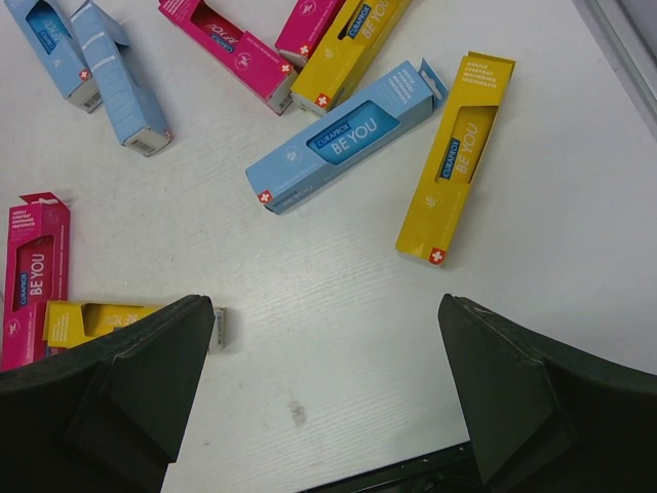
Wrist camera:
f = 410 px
Is the light blue carton at (x=380, y=113) skinnier than 0.02 m? -> No
Toward the light blue carton at (x=380, y=113): must the yellow carton at (x=485, y=76) shift left or right in the frame? -> left
